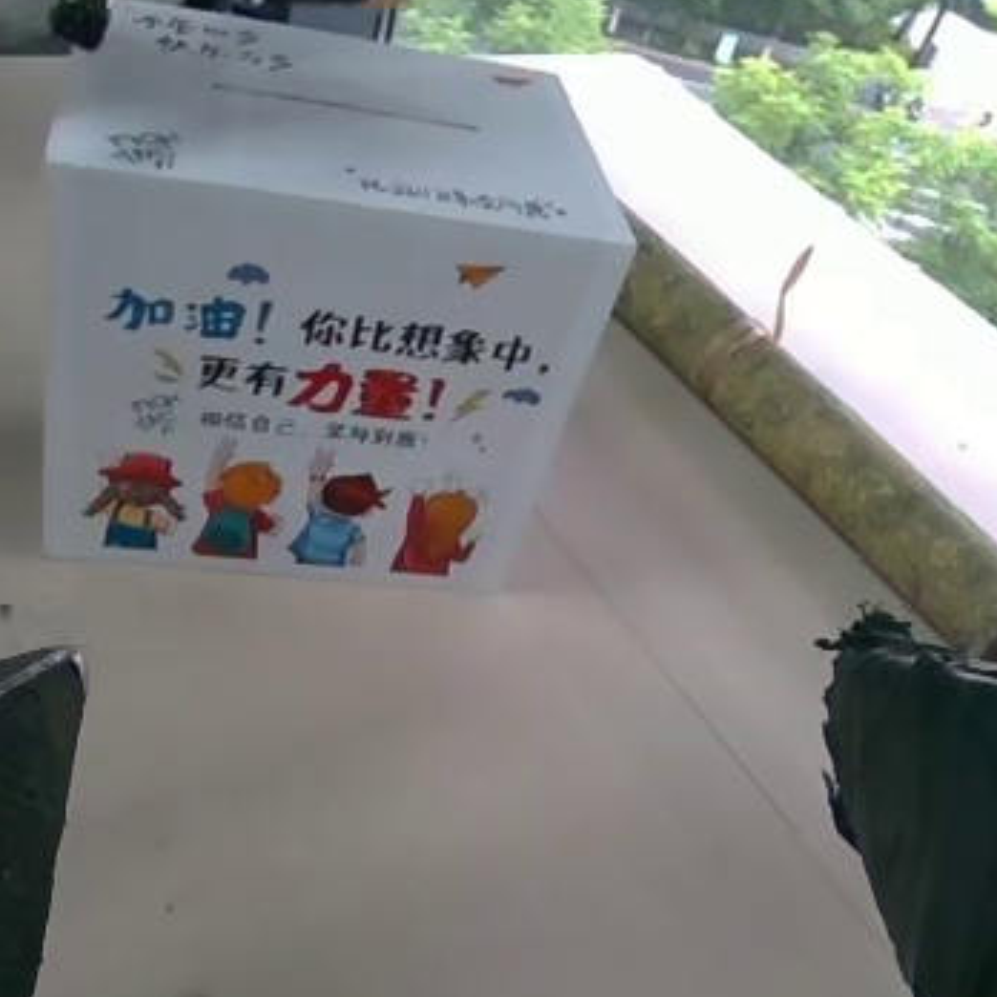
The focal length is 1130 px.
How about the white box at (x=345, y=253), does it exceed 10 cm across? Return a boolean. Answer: True
